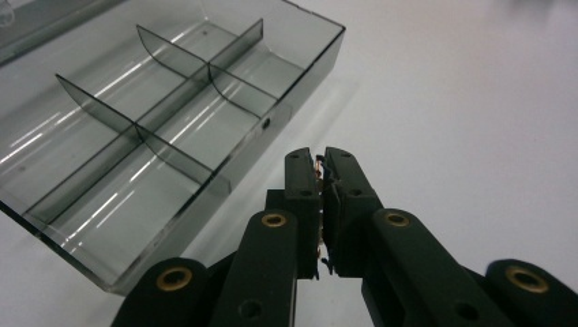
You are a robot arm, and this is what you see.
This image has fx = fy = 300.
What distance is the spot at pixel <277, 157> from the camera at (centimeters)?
Approx. 18.2 centimeters

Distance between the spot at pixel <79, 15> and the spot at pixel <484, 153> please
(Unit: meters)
Approx. 0.272 meters

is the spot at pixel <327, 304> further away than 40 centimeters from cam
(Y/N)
N

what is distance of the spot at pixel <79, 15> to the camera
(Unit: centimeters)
Approx. 17.2 centimeters

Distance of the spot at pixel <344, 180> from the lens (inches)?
Approx. 3.3 inches

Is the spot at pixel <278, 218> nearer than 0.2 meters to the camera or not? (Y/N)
Y

